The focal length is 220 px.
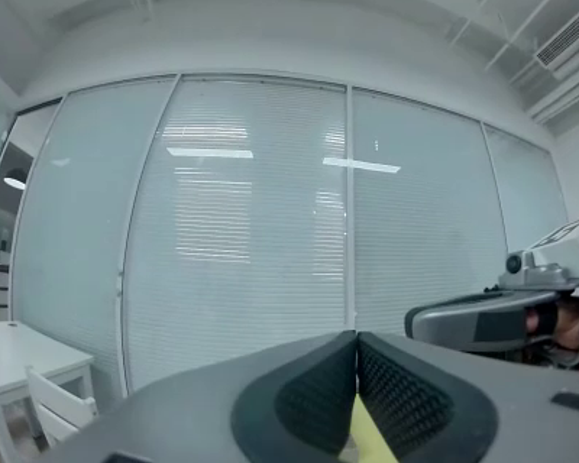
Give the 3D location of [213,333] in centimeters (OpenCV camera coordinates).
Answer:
(-35.9, 45.4, 96.6)

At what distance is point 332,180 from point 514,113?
1984 millimetres

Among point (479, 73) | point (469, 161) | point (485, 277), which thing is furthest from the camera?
point (479, 73)

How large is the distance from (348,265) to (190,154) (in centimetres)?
99.8

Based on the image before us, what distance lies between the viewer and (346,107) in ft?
3.868

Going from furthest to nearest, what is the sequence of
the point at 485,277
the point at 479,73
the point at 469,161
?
the point at 479,73, the point at 469,161, the point at 485,277

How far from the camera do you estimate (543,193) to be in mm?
994

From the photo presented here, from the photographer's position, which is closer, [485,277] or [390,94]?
[485,277]

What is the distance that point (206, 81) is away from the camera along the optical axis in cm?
126.4

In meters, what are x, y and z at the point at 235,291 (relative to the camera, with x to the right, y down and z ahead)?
(-0.250, 0.269, 1.002)

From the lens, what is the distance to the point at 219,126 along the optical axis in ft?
3.869

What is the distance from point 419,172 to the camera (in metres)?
1.076

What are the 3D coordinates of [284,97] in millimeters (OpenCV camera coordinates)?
(-65, -797, 1211)

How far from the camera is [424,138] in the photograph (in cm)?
112.4

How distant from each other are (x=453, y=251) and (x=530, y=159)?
1.323 m

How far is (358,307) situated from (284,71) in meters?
1.444

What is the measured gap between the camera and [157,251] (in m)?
1.040

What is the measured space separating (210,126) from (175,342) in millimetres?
1101

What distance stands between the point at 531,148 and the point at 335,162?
6.206 feet

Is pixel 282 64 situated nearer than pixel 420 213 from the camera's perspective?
No

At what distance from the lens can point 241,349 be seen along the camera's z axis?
949 millimetres

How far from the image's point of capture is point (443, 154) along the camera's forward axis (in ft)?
3.597

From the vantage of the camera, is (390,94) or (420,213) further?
(390,94)
